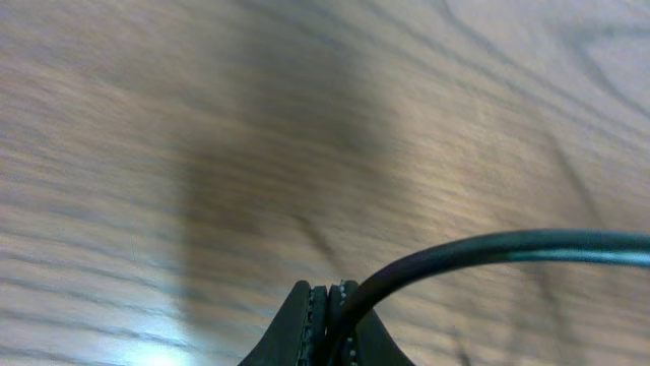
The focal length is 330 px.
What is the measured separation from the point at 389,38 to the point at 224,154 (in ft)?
0.34

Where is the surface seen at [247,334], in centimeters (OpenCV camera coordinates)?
(-3.4, 6.4, 13.9)

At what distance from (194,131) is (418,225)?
0.11 metres

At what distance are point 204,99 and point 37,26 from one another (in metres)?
0.07

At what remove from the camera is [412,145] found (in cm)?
16.9

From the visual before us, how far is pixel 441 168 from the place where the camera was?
0.566ft

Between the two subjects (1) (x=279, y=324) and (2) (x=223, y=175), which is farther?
(2) (x=223, y=175)

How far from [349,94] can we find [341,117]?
0.51 inches

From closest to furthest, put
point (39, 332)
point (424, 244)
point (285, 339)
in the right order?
1. point (285, 339)
2. point (39, 332)
3. point (424, 244)

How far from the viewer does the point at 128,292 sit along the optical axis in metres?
0.13

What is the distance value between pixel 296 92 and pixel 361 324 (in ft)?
0.38

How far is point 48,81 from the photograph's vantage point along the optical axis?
5.05 inches

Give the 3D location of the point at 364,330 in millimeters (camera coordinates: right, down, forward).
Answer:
(7, 29, 66)

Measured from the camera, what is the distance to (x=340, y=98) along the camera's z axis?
0.16m

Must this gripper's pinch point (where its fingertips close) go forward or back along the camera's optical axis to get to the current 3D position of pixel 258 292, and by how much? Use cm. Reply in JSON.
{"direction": "forward", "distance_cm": 4.6}

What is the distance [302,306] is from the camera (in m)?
0.08

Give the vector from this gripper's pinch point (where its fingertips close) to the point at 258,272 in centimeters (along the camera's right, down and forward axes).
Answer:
(-2.9, 0.5, 4.7)

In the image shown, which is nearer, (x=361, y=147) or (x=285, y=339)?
(x=285, y=339)

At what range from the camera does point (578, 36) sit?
0.21 meters

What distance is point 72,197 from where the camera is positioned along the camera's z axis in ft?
0.41

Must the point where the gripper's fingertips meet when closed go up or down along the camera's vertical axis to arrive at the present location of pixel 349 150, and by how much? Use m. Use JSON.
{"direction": "up", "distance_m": 0.049}

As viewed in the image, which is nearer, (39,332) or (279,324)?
(279,324)

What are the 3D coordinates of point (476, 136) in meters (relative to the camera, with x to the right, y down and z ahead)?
(0.082, -0.025, 0.181)

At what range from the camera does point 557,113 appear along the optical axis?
19.9 cm

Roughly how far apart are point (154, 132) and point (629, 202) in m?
0.28

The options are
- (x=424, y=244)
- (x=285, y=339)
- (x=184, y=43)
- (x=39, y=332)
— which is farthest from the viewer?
(x=424, y=244)

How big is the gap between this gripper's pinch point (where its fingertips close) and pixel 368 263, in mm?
64
